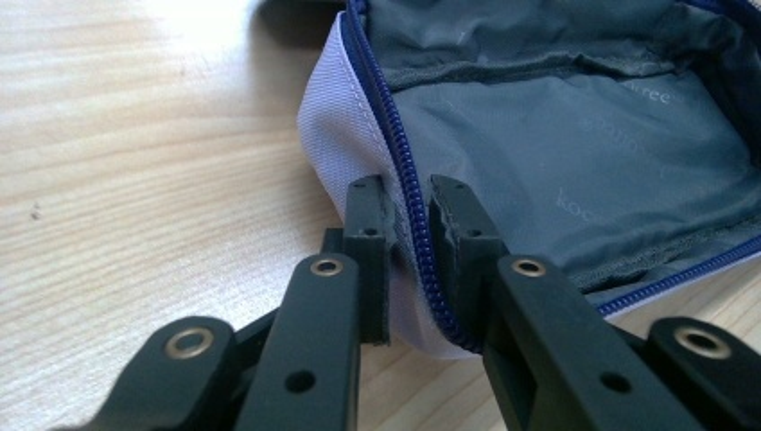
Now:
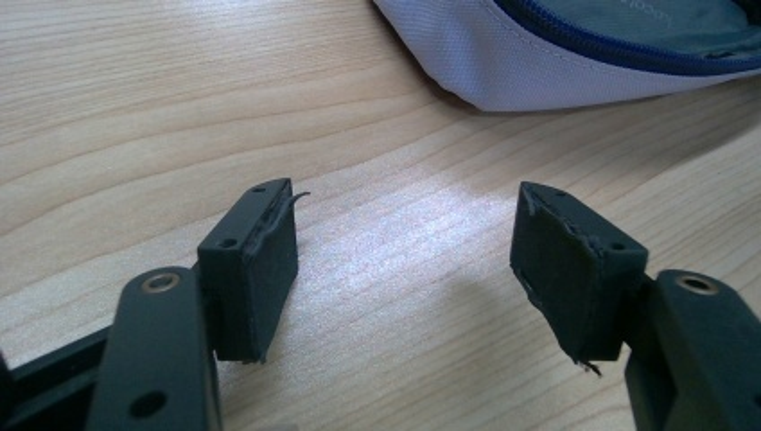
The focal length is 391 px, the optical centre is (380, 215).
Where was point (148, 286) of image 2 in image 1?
on the gripper
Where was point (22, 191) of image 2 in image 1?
out of view
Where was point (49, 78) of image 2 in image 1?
out of view
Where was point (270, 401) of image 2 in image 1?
out of view
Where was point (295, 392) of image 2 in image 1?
out of view
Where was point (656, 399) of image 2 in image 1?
on the gripper
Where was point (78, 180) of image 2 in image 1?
out of view
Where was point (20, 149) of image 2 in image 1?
out of view
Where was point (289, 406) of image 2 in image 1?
out of view
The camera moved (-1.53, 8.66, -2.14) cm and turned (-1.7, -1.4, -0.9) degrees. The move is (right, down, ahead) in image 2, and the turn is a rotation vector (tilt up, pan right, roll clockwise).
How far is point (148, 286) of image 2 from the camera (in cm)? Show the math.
Match in image 1: it moves with the camera, so can't triangulate
Depth ≈ 6.4 cm
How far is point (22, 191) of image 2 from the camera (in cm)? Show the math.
Match in image 1: out of view, so can't triangulate
Depth ≈ 10.1 cm
